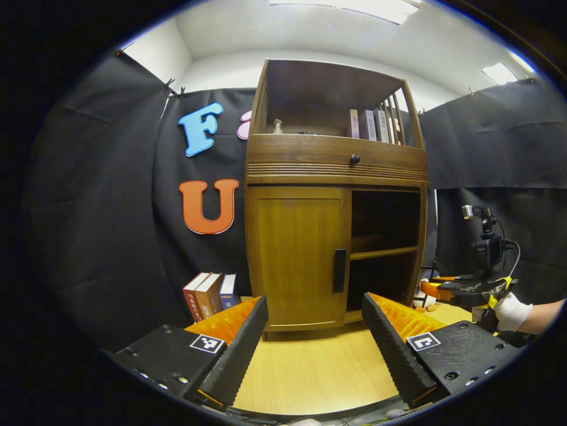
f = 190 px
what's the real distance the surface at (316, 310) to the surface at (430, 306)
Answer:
54.6 cm
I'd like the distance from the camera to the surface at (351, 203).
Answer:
48.6 cm
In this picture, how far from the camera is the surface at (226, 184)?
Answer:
93.4 cm
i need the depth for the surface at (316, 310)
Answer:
50.8 cm
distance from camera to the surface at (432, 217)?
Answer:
104.2 cm
